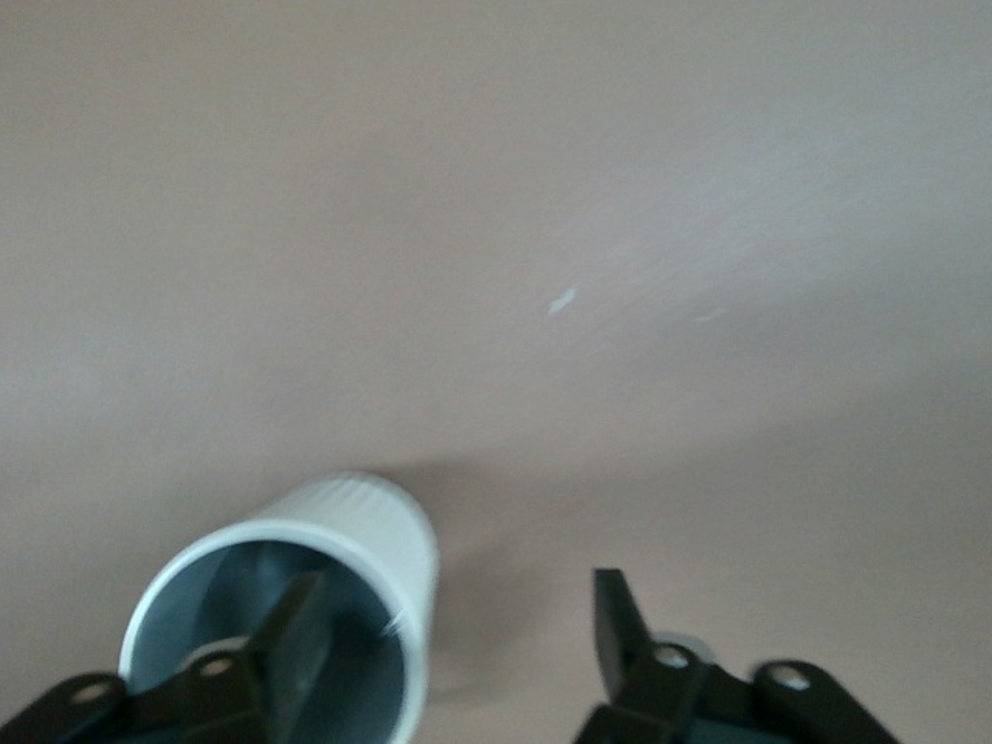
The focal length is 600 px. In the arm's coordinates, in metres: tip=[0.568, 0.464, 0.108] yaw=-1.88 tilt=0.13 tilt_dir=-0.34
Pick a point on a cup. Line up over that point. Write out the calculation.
Cup: at (372, 529)
Spot straight below the gripper: (472, 514)
Error right in the image ≈ -0.031 m
Error up in the image ≈ 0.009 m (measured in the arm's xy plane; from this camera angle, the point appears below the landing spot)
Image right, in the arm's axes = (cos(yaw), sin(yaw)) = (cos(-1.88), sin(-1.88)) = (-0.304, -0.953)
Image up, in the arm's axes = (-sin(yaw), cos(yaw)) = (0.953, -0.304)
Move = error right × image right + error up × image up = -0.031 × (-0.304, -0.953) + 0.009 × (0.953, -0.304) = (0.018, 0.027) m
Target = tip + move = (0.568, 0.464) + (0.018, 0.027) = (0.586, 0.491) m
Distance to move = √(0.018² + 0.027²) = 0.032 m
Already lined up (within 0.02 m)? 0.032 ≥ 0.02, so no
